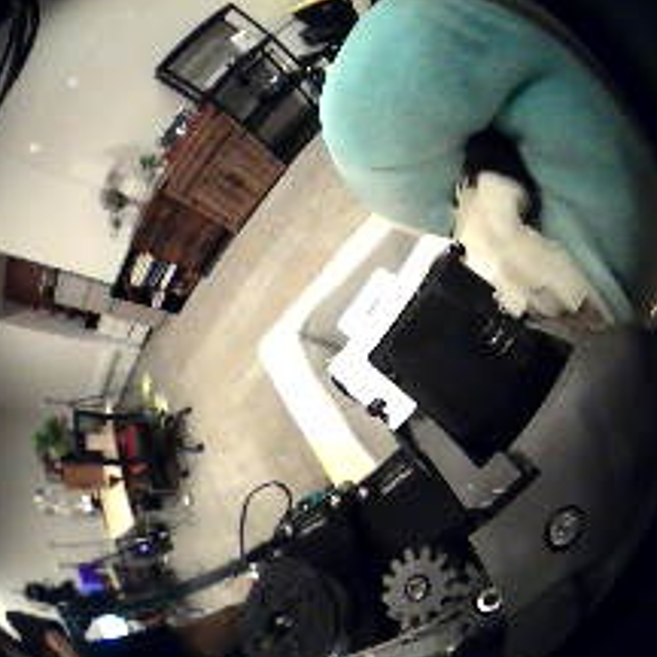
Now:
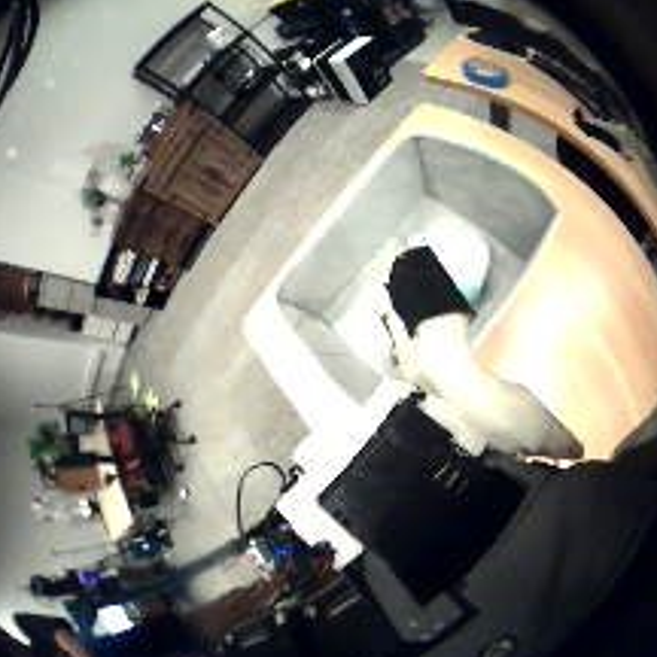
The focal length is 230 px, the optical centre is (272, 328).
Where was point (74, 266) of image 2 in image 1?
[92, 265]
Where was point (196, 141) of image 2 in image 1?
[218, 146]
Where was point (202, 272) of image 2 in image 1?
[220, 279]
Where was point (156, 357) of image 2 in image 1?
[169, 361]
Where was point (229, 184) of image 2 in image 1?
[251, 190]
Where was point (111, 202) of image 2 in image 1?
[131, 204]
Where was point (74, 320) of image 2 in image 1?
[89, 319]
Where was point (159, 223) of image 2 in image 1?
[179, 227]
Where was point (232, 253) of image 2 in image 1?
[251, 262]
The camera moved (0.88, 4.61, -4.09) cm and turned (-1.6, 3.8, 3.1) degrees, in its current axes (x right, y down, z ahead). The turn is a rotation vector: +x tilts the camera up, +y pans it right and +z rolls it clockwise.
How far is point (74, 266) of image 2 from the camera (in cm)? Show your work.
In image 1: (92, 265)
Lens distortion: too large to triangulate
Depth ≈ 179.2 cm
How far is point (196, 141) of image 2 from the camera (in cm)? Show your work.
In image 1: (218, 146)
Lens distortion: too large to triangulate
Depth ≈ 144.4 cm
